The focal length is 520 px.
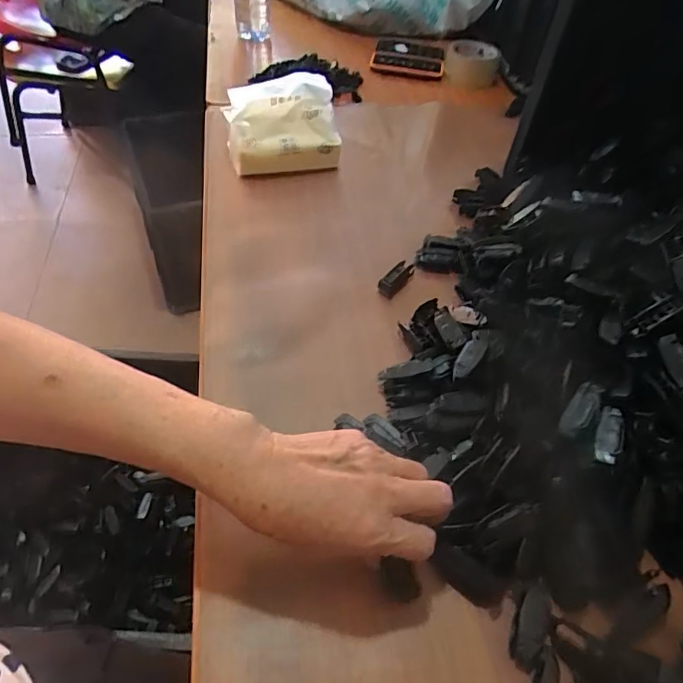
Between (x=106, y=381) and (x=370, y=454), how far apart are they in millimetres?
161

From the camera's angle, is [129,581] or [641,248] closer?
[641,248]

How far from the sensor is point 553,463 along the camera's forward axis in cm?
37.2

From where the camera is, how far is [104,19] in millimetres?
1299

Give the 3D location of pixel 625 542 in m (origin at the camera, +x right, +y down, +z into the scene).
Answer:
(0.195, 0.139, 0.358)

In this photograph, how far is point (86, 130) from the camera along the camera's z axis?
71.64 inches

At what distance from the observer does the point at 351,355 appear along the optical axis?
48.3cm

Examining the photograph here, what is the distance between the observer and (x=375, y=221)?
64.0 cm

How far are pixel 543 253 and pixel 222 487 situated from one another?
40.0cm

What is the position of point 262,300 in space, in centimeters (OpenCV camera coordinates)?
(-7.9, -4.0, 51.5)

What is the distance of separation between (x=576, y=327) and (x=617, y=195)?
0.220 m

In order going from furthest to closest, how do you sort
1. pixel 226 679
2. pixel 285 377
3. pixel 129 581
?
1. pixel 129 581
2. pixel 285 377
3. pixel 226 679

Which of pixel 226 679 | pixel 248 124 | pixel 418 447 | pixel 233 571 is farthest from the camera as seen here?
pixel 248 124

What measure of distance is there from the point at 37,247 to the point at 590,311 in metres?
1.557

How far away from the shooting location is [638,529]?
0.359 meters

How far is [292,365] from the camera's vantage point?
46.6 cm

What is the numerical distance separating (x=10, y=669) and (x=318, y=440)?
290 mm

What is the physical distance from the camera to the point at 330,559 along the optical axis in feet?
1.139

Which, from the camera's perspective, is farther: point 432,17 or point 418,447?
point 432,17

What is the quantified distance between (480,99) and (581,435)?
2.480ft

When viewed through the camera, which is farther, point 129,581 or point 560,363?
point 129,581

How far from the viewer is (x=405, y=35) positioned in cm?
111.5

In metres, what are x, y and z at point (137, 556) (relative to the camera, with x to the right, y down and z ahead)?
(-0.327, 0.344, 0.832)
